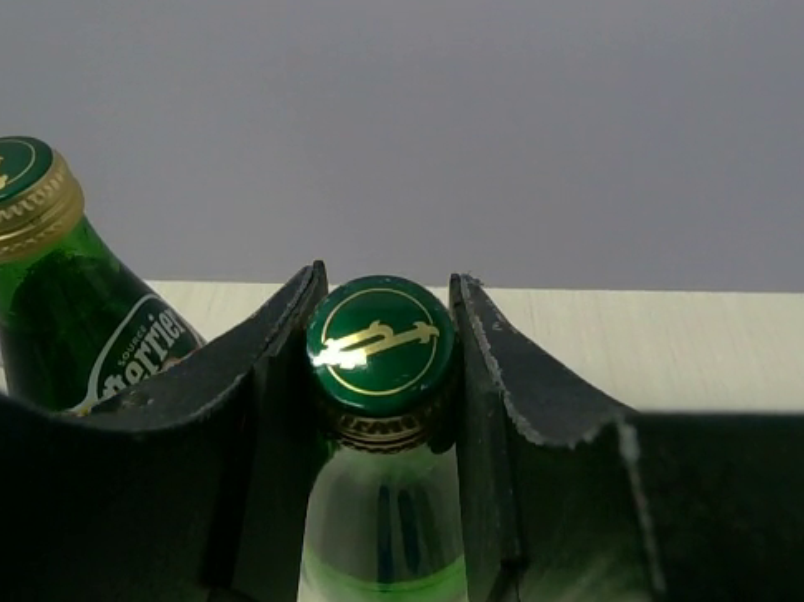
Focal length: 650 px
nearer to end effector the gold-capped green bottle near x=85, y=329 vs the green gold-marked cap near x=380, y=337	The green gold-marked cap.
